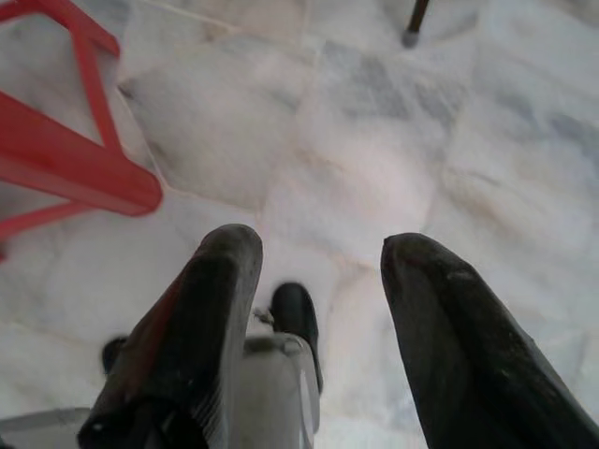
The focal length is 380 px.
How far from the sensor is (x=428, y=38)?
2.212 feet

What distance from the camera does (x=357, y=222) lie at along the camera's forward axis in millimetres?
648

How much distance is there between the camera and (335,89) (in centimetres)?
66.6

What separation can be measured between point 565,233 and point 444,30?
0.423m

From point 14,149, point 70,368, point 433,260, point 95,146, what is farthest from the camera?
point 70,368

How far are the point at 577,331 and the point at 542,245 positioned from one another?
15.9 centimetres

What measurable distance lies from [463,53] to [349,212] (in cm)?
35.9

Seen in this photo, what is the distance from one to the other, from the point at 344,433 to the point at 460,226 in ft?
1.318

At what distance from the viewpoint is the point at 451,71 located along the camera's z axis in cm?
67.1

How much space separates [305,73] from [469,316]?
0.667 metres

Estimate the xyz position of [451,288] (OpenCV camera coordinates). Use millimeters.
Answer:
(28, 12, 68)

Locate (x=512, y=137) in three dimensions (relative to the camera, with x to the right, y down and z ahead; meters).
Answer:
(0.387, -0.149, 0.665)

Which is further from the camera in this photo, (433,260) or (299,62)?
(299,62)

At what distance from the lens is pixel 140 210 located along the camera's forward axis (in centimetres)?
61.7

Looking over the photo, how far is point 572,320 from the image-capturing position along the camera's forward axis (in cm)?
64.7

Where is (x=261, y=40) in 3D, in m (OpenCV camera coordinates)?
(-0.063, -0.325, 0.672)

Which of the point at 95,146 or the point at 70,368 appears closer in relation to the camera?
the point at 95,146

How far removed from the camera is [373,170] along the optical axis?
657 millimetres

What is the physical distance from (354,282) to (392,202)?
0.153 meters

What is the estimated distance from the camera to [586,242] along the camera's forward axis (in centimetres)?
65.5

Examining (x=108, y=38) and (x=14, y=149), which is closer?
(x=14, y=149)

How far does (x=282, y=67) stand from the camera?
26.33 inches

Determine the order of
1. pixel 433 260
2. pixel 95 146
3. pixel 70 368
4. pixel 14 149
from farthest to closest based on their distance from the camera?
pixel 70 368
pixel 95 146
pixel 14 149
pixel 433 260
